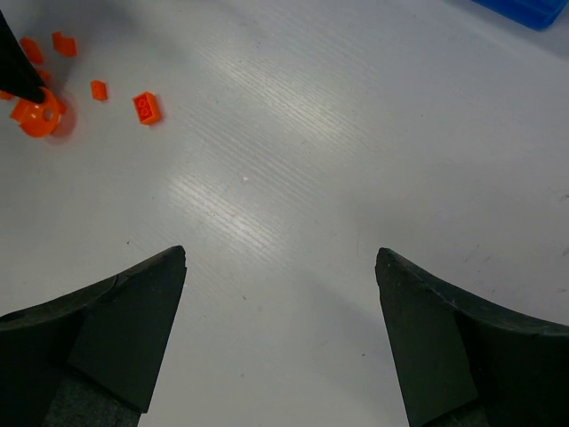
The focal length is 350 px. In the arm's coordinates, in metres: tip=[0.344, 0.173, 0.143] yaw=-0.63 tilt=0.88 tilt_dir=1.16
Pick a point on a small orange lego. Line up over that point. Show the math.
Small orange lego: pixel (30, 48)
Spot straight below the gripper: (330, 232)
Offset right in the picture ≈ -0.293 m
Offset up in the picture ≈ 0.175 m
Picture right, in the arm's axes = (cos(yaw), sin(yaw)) = (cos(-0.63), sin(-0.63)) = (0.808, -0.589)
Picture up, in the arm's axes = (-sin(yaw), cos(yaw)) = (0.589, 0.808)
Move = offset right × picture right + offset up × picture up = -0.293 × (0.808, -0.589) + 0.175 × (0.589, 0.808) = (-0.134, 0.314) m
New position = tip + move = (0.344, 0.173) + (-0.134, 0.314) = (0.210, 0.487) m
Distance to move = √((-0.134)² + 0.314²) = 0.341 m
Lined up to begin with (within 0.02 m)? 0.341 ≥ 0.02, so no
